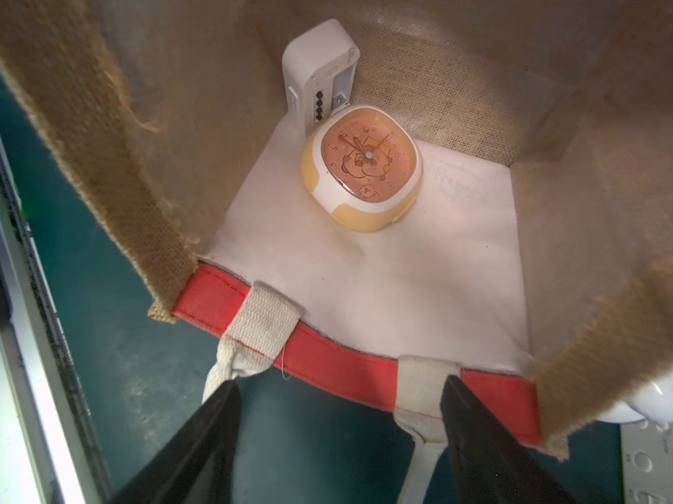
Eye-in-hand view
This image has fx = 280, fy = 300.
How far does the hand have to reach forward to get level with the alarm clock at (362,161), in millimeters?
Something like 137 millimeters.

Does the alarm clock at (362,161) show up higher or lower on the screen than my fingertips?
In the frame, the alarm clock at (362,161) appears higher than the fingertips.

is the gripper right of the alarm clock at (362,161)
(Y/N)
N

